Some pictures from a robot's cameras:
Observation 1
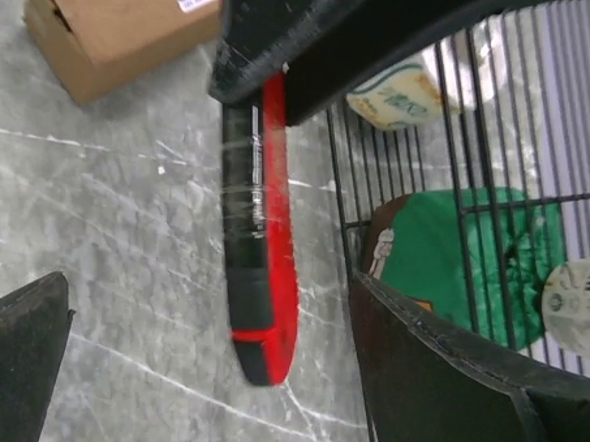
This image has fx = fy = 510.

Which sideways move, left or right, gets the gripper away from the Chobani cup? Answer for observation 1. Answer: left
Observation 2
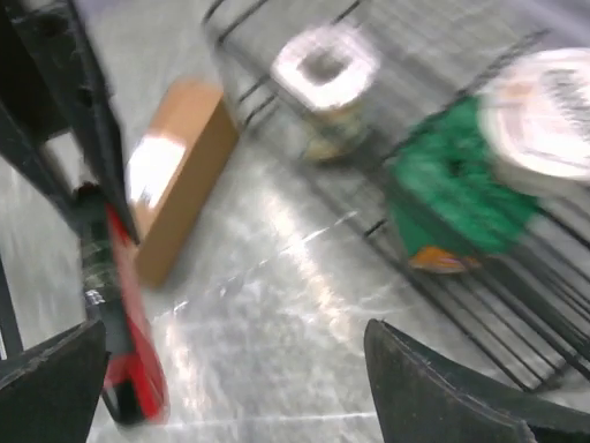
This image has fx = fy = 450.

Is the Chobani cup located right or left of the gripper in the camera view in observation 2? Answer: right
